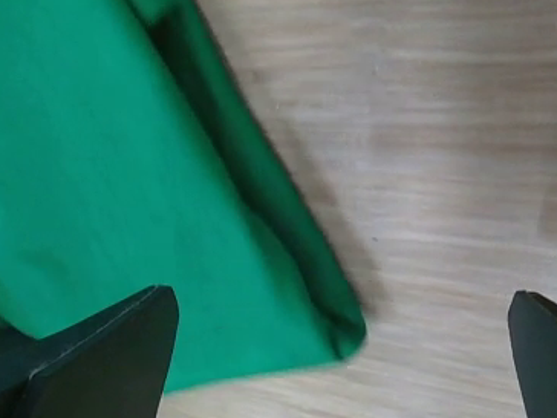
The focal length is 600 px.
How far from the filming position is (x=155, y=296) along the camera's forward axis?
0.456ft

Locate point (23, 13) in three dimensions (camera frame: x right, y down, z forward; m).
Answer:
(-0.084, -0.065, 0.212)

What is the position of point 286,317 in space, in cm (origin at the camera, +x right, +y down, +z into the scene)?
(0.3, 3.7, 20.6)

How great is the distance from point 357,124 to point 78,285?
0.15m

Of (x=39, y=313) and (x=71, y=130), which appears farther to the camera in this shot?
(x=39, y=313)

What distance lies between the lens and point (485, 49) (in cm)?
14.7

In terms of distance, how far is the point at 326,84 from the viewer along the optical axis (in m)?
0.18

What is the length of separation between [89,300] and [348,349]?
123mm

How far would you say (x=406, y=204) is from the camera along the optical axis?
178 mm

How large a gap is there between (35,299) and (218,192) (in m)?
0.14

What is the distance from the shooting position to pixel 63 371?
95 mm

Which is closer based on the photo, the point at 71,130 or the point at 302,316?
the point at 302,316

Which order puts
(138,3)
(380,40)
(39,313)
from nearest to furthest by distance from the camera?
(380,40), (138,3), (39,313)

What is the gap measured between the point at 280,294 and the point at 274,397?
0.229ft

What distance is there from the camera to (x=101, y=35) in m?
0.20

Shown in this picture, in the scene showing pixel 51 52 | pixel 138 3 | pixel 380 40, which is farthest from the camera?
pixel 51 52

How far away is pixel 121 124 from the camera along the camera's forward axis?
21.1 cm

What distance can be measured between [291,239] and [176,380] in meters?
0.09

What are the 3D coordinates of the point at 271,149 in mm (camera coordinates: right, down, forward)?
(-2, -19, 198)

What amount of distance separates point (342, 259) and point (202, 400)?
12.1 cm

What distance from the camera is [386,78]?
0.543ft

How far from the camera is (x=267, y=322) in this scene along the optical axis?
0.695 ft

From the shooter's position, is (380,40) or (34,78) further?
(34,78)
